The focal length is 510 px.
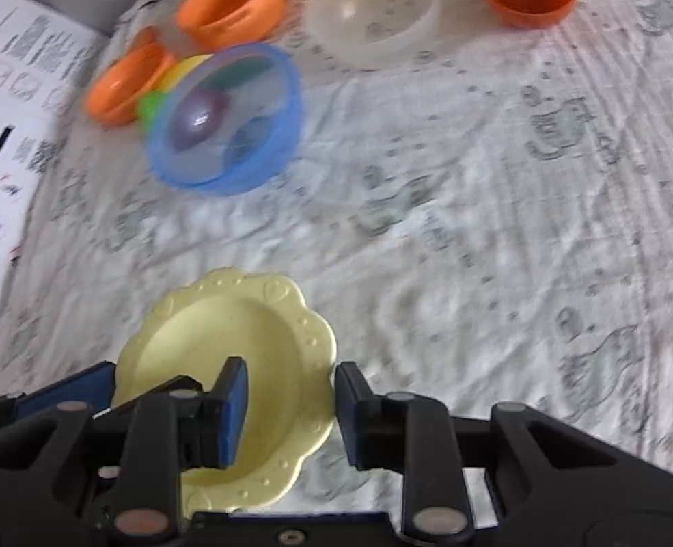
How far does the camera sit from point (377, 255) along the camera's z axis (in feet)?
0.842

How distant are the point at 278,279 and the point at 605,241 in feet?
0.505

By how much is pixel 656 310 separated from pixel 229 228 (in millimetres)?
238

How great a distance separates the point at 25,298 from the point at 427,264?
0.326 metres

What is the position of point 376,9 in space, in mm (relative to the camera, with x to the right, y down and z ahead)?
(33, -195, 340)

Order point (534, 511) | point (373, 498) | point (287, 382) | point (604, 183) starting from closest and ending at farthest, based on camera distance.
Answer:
point (534, 511), point (287, 382), point (373, 498), point (604, 183)

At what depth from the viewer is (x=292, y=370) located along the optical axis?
155 mm

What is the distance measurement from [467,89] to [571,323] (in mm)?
151

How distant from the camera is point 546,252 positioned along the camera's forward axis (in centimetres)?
22.4

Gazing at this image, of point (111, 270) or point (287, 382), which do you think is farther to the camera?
point (111, 270)

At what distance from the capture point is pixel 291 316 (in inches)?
6.47

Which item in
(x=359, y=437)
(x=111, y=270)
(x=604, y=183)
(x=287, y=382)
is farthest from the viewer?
(x=111, y=270)

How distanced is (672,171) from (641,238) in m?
0.045

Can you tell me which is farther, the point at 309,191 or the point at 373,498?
the point at 309,191

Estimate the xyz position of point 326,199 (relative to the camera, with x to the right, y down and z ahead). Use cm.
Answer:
(-0.6, -4.1, 28.5)

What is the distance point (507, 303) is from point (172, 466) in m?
0.184

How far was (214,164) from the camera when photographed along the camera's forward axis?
33.1cm

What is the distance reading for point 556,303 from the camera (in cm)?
21.3

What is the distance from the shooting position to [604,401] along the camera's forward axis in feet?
0.613

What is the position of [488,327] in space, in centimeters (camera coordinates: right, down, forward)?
(6.8, 2.4, 22.0)

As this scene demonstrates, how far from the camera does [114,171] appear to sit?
14.91 inches

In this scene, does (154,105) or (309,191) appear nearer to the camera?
(309,191)

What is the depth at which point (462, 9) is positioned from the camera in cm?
30.9
